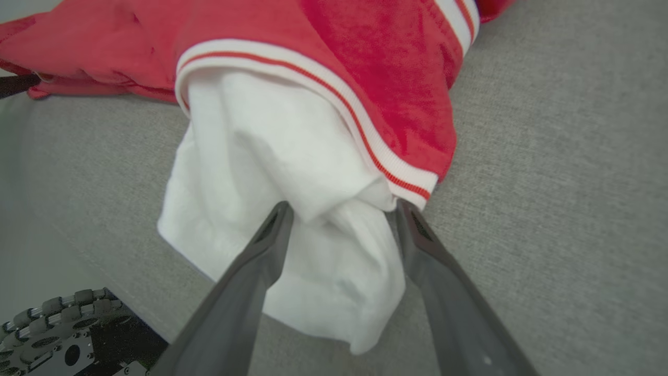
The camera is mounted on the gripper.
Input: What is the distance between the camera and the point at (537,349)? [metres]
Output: Roughly 0.089 metres from the viewpoint.
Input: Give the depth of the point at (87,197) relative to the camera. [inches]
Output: Around 6.4 inches.
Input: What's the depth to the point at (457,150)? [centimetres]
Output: Roughly 11.6 centimetres.
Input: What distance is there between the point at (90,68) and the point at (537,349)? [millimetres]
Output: They're about 277 millimetres apart.
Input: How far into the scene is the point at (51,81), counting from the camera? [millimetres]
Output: About 194 millimetres from the camera.
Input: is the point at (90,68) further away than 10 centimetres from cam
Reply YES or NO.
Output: YES
